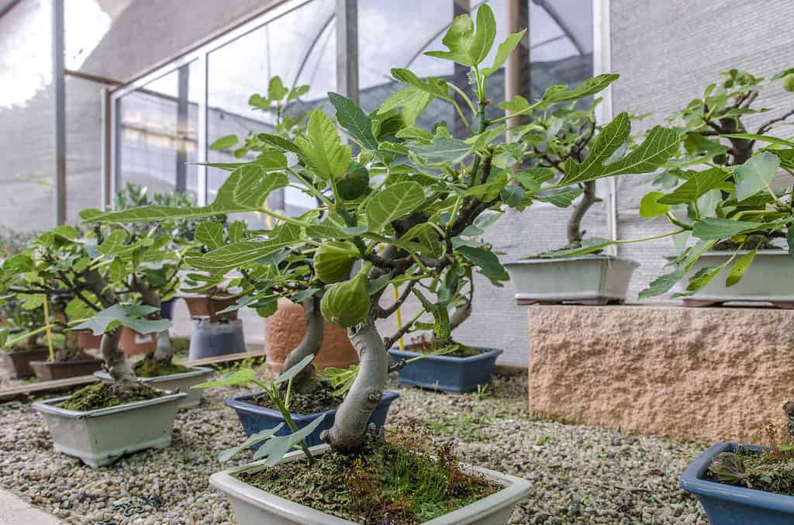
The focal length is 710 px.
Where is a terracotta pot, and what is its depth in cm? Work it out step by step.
Location: (295, 331)
Edge pixels: (264, 326), (357, 357)
Apparent span = sqrt((357 - 264)^2 + (357 - 326)^2) = 98 px
True span: about 27.0 cm
Depth = focal length * true span / apparent span = 710 * 27.0 / 98 = 195.6 cm
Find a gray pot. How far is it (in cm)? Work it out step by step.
Location: (110, 427)
Edge pixels: (50, 433), (172, 423)
Apparent span = sqrt((172 - 50)^2 + (433 - 423)^2) = 122 px
True span: about 22.3 cm
Depth = focal length * true span / apparent span = 710 * 22.3 / 122 = 129.8 cm
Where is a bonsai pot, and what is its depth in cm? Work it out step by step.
Location: (273, 417)
Edge pixels: (238, 417), (388, 412)
Apparent span = sqrt((388 - 238)^2 + (417 - 412)^2) = 150 px
True span: about 25.5 cm
Depth = focal length * true span / apparent span = 710 * 25.5 / 150 = 120.7 cm
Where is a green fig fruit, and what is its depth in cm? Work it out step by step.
Location: (347, 301)
Edge pixels: (330, 322), (368, 265)
Apparent span = sqrt((368 - 330)^2 + (322 - 265)^2) = 69 px
True span: about 6.6 cm
Depth = focal length * true span / apparent span = 710 * 6.6 / 69 = 67.9 cm
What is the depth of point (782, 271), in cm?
125.4
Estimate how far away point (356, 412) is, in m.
0.87
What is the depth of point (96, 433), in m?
1.26
